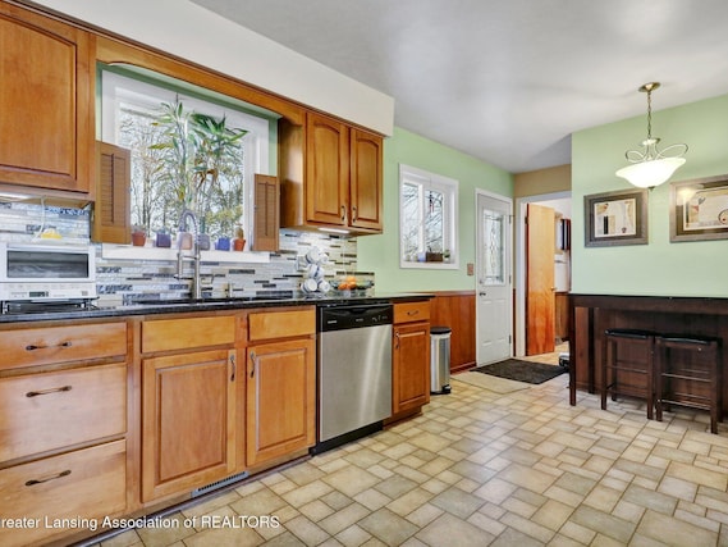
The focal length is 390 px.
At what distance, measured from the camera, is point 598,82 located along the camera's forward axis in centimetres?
301

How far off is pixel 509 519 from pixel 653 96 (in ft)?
11.2

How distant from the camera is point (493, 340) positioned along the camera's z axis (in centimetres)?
511

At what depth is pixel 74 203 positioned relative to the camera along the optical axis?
6.31ft

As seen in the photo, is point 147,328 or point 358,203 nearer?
point 147,328

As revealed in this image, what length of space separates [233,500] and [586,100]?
152 inches

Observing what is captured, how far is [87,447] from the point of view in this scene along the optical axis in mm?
1566

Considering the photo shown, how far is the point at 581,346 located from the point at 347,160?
293 cm

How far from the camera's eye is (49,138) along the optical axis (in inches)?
68.0

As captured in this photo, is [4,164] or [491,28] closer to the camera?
[4,164]

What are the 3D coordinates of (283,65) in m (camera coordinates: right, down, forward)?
(-0.53, -1.37, 2.58)

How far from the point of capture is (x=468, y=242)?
4832 millimetres

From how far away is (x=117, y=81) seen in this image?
2.18 m

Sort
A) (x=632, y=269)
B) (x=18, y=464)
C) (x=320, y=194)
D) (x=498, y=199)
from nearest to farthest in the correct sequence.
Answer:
(x=18, y=464)
(x=320, y=194)
(x=632, y=269)
(x=498, y=199)

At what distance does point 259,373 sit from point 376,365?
0.90 meters

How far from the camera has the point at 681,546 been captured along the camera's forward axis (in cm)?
164

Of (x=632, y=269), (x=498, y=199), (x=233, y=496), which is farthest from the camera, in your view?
(x=498, y=199)

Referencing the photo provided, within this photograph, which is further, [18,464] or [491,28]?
[491,28]

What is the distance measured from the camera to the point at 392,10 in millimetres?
2171

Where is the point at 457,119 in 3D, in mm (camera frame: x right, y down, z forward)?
(888, -1461, 3726)

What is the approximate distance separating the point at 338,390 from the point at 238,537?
3.20 ft

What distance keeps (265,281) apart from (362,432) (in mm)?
1268

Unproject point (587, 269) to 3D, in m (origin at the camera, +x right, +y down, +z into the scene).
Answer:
(2.24, -0.04, 3.94)
